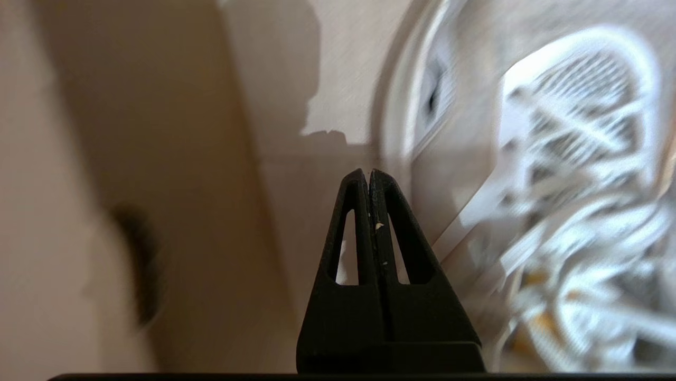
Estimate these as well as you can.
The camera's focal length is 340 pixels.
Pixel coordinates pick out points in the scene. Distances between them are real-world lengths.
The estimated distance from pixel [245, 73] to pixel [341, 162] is 7 centimeters.
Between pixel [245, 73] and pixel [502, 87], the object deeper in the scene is pixel [245, 73].
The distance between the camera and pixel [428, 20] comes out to 14 centimeters.
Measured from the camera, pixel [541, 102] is 15 centimeters away.
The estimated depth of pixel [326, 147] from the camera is 18 centimeters.
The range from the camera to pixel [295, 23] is 16 centimeters.
